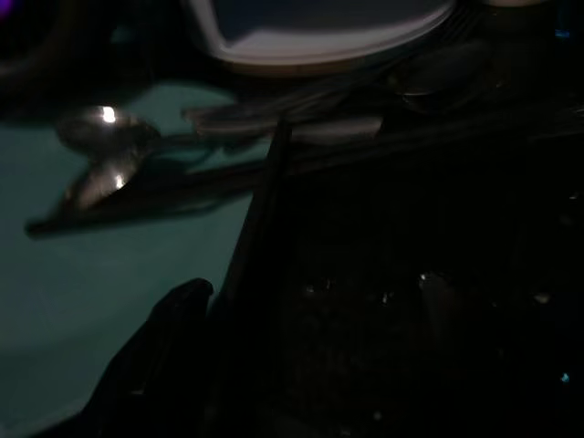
[INFO] proximity winner the teal plate at (91, 309) vs point (300, 379): Point (300, 379)
[INFO] viewer distance to point (245, 62): 11.6in
[INFO] distance camera to point (333, 341): 4.3in
[INFO] less depth (point (563, 122) vs point (450, 109)): Point (563, 122)
